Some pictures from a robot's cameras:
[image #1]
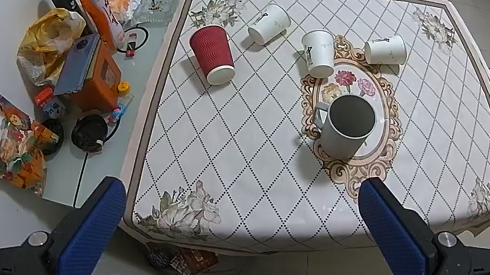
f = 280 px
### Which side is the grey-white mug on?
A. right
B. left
A

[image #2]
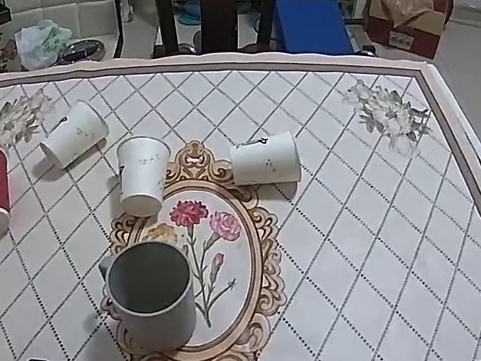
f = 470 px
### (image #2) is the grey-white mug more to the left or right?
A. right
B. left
B

